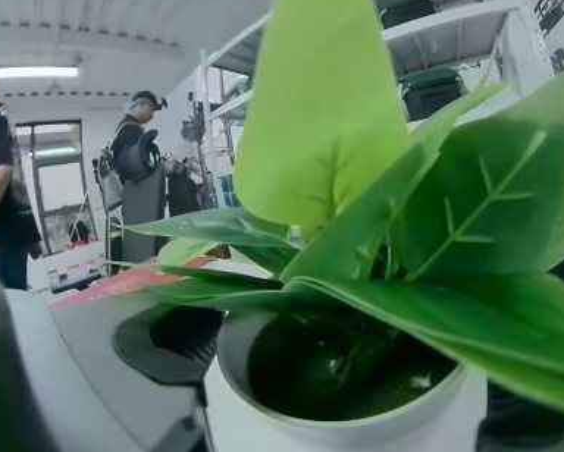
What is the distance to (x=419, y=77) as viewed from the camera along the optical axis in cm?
73.6

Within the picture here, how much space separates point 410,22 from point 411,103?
366mm

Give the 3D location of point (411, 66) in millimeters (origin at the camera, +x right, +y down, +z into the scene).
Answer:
(754, -949, 963)

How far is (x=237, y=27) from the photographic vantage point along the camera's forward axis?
2.147m

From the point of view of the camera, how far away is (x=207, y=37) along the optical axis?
92.36 inches

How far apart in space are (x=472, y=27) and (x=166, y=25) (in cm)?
322.9

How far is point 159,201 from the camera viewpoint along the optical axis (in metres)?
0.778

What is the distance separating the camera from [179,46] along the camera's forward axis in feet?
8.283

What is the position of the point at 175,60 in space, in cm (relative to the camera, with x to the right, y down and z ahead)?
(-171.4, -226.1, 270.2)

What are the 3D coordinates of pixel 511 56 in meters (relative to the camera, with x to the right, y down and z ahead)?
(1.188, -0.852, 0.546)

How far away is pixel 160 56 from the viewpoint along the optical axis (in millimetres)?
2522

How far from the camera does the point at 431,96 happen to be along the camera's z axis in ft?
2.353

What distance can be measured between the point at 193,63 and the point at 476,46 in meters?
3.688

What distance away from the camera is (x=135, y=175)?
85.2 cm

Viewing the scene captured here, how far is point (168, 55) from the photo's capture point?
2567 millimetres
